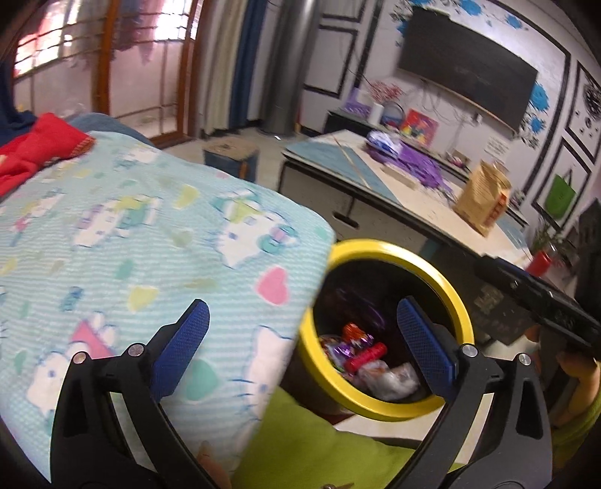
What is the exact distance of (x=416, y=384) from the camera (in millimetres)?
264

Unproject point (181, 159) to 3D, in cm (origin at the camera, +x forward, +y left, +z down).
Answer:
(33.6, 20.0, -13.4)

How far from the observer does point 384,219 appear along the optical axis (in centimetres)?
74.0

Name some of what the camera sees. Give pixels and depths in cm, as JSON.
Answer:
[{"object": "cartoon-print blanket", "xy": [150, 256], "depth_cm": 18.2}]

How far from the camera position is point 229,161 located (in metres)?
1.142

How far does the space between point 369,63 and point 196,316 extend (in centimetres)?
240.3

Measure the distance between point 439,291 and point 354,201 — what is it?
19.63 inches

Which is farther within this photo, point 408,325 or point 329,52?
point 329,52

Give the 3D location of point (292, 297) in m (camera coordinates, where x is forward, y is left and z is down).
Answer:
(0.190, 0.007, 0.048)

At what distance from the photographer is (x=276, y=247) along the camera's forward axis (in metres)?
0.221

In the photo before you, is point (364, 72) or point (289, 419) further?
point (364, 72)

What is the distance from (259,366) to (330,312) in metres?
0.311

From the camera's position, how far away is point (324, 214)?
870mm

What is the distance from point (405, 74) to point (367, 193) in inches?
67.89

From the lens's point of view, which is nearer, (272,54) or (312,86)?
(272,54)

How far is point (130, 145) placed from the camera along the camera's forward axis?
1.120 feet

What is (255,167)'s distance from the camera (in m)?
1.336

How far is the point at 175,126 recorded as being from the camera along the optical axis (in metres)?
1.723
